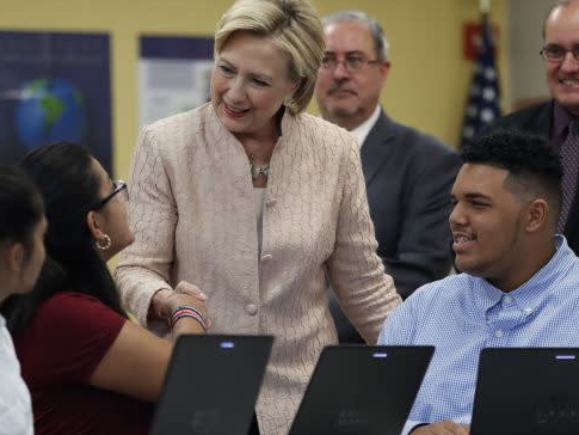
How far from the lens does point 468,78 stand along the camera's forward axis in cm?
1334

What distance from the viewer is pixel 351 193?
598 cm

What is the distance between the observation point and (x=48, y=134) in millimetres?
12263

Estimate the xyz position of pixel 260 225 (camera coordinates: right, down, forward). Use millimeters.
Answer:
(-62, 17, 5824)

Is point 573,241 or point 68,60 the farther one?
point 68,60

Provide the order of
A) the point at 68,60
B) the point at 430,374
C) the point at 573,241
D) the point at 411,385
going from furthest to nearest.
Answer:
the point at 68,60, the point at 573,241, the point at 430,374, the point at 411,385

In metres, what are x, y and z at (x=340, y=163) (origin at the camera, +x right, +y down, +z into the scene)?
(0.11, -0.12, 5.98)

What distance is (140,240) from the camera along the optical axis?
18.7ft

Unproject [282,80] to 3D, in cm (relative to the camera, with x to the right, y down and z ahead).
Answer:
(-2, -29, 570)

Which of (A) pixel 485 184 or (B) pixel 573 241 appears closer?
(A) pixel 485 184

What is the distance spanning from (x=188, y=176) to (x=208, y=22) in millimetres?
6907

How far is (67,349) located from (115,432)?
0.22m

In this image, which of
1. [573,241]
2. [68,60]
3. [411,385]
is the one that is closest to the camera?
[411,385]

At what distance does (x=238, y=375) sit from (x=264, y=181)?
202cm

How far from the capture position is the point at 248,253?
18.7 feet

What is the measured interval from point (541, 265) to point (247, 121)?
70cm

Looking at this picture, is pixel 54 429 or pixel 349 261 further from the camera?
pixel 349 261

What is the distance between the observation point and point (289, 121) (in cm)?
595

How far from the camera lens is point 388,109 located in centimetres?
1312

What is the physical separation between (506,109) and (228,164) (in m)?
7.75

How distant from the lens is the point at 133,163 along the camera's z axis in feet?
19.2

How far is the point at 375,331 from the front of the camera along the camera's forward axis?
242 inches

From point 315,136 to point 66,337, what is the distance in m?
1.52
